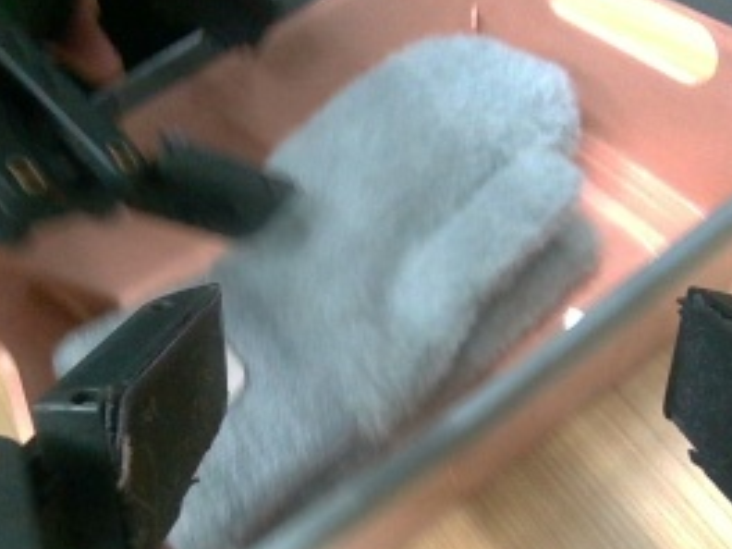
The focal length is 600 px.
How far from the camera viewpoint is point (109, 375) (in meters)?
0.070

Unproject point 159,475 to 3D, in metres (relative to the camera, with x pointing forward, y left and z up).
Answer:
(0.075, 0.026, -0.025)

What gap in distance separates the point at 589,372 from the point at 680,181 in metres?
0.112

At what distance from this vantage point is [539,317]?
219mm

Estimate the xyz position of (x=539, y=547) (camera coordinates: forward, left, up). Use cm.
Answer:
(19.0, -5.6, -8.9)

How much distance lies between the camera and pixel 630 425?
0.203m

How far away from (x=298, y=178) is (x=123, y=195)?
6.9cm

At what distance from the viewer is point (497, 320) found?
204mm

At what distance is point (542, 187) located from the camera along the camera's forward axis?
197mm

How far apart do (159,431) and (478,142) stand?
0.165m

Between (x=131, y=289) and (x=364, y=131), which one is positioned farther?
(x=131, y=289)

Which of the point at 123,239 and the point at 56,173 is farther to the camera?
the point at 123,239

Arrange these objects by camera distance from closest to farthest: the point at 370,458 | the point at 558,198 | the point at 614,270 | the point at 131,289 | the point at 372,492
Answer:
the point at 372,492
the point at 370,458
the point at 558,198
the point at 614,270
the point at 131,289

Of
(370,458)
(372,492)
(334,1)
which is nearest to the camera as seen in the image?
(372,492)

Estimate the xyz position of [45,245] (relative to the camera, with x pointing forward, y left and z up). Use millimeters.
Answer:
(256, 133, 12)

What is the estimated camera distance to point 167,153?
15.2 cm

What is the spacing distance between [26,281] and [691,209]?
27.7 centimetres

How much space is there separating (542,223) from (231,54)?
0.145 metres

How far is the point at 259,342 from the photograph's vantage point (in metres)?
0.181

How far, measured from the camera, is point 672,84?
0.722 ft

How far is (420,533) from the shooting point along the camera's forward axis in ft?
0.654

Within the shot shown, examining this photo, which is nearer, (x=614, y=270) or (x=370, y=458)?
(x=370, y=458)

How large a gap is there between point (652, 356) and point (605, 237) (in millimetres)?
54
